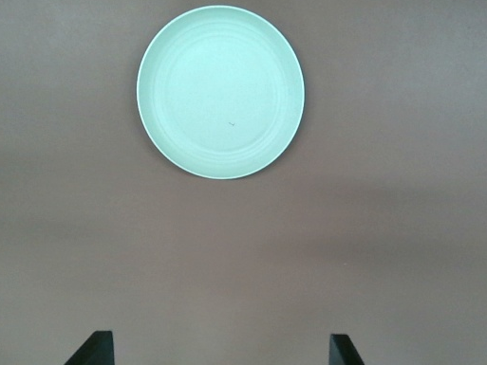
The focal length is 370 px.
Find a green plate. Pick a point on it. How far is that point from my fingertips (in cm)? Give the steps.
Where the fingertips would meet: at (225, 340), depth: about 16.4 cm
Green plate: at (220, 80), depth: about 50.8 cm
Ahead = object depth - fingertip depth = 50.8 - 16.4 = 34.4 cm
Right of the fingertips: about -2.9 cm
Down from the fingertips: about -23.6 cm
Total distance = sqrt(ahead^2 + right^2 + down^2) = sqrt(34.4^2 + (-2.9)^2 + (-23.6)^2) = 41.8 cm
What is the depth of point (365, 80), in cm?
51.7
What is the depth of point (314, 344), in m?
0.646
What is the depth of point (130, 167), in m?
0.545
